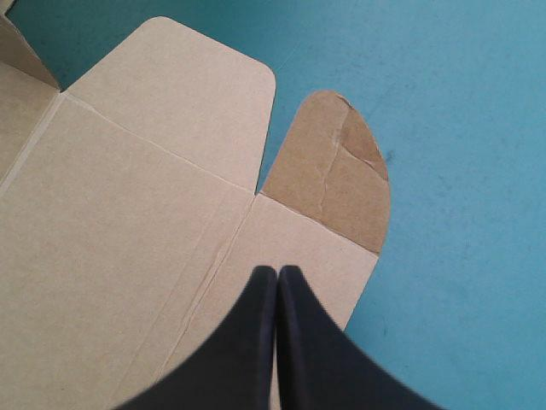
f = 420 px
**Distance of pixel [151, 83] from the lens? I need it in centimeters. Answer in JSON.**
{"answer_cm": 34.6}

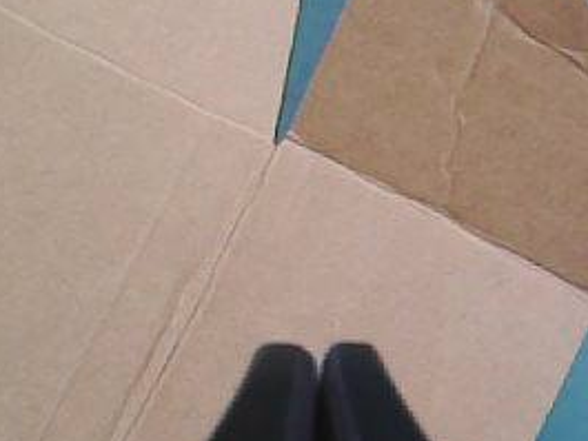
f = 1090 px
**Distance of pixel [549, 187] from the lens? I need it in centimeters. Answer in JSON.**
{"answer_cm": 30.2}

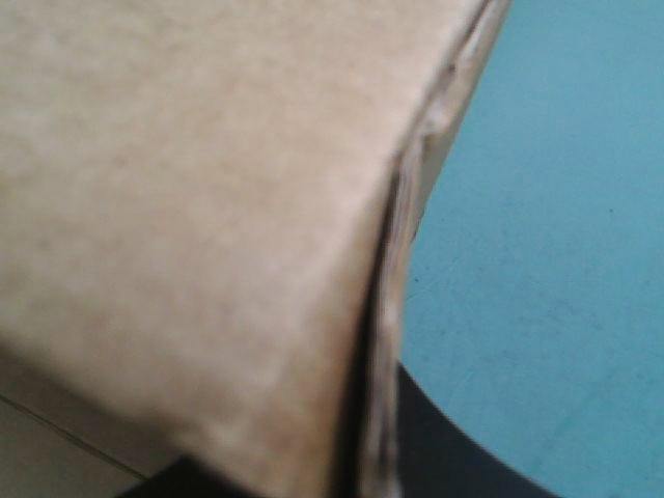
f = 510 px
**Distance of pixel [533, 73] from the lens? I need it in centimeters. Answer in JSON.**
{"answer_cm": 32.8}

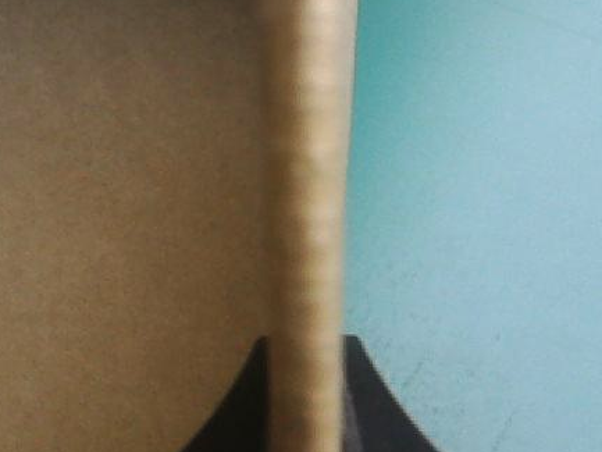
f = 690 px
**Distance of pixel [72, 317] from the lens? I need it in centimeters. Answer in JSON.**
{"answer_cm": 14.8}

